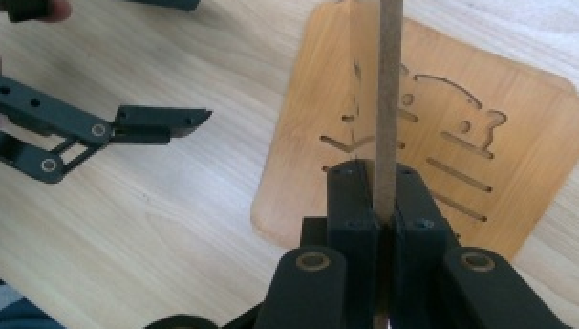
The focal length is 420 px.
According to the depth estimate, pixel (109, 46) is 26.7cm from the camera.
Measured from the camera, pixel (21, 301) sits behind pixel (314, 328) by 34.8cm.
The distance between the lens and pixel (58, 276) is 32.5cm.
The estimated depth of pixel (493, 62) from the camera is 18.6cm.
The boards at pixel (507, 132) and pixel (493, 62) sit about 3.4cm from each other.
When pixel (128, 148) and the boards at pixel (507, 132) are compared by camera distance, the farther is pixel (128, 148).
